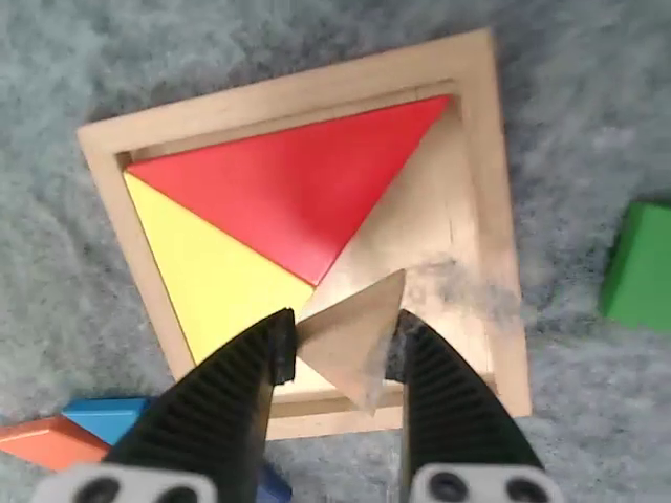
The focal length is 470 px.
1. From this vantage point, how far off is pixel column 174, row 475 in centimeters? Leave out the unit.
7.3
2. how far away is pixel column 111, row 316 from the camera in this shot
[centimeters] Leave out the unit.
17.7
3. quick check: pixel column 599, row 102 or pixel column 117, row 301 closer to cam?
pixel column 599, row 102
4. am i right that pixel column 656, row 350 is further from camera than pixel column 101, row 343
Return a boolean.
false
